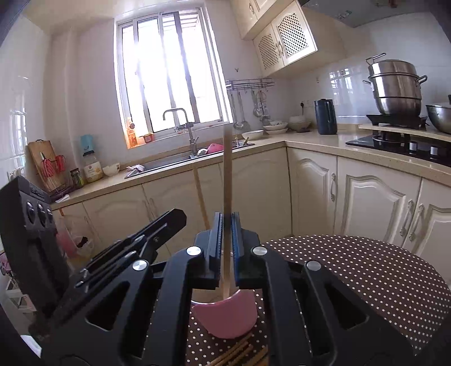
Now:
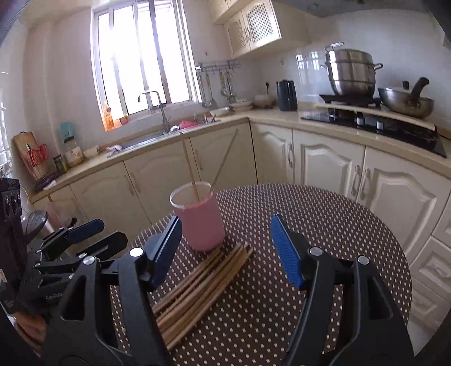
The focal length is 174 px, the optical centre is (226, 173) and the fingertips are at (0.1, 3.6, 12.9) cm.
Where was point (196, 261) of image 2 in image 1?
[211, 351]
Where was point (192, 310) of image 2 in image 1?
out of view
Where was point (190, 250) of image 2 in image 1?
[206, 335]
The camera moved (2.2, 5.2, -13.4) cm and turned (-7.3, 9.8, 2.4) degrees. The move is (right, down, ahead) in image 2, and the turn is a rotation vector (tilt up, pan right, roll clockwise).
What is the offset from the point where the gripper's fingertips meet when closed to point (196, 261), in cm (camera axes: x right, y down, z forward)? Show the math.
Same point in image 1: (211, 351)
Lens distortion: too large to triangulate
Depth by eye ≈ 29.4 cm
Right of the camera ≈ -5.7 cm
Down from the camera ≈ 16.8 cm
From the fingertips = (right, down, depth) - fingertips = (-5.7, 16.8, 29.4) - (0.1, 3.6, 12.9) = (-5.8, 13.2, 16.5) cm
If I closed now, would that point be between the fingertips? no
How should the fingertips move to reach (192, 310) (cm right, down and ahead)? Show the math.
Same point in image 1: out of view, so can't triangulate
Depth by eye ≈ 19.2 cm
Right of the camera ≈ -4.9 cm
Down from the camera ≈ 20.1 cm
From the fingertips = (right, down, depth) - fingertips = (-4.9, 20.1, 19.2) - (0.1, 3.6, 12.9) = (-5.0, 16.5, 6.3) cm
If I closed now, would that point be between the fingertips? no
